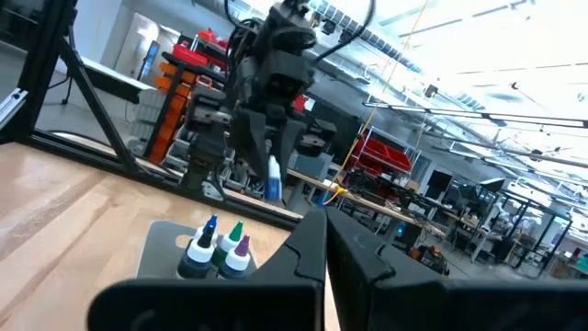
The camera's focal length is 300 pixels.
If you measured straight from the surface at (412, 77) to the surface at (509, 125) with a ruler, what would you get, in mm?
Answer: 1880 mm
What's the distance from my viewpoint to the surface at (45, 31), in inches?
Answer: 22.3 in
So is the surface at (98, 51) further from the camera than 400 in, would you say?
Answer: No
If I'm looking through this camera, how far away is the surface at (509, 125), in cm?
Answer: 504.1 cm
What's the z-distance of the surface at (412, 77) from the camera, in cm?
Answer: 494.4 cm
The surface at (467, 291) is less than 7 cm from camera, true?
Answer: Yes
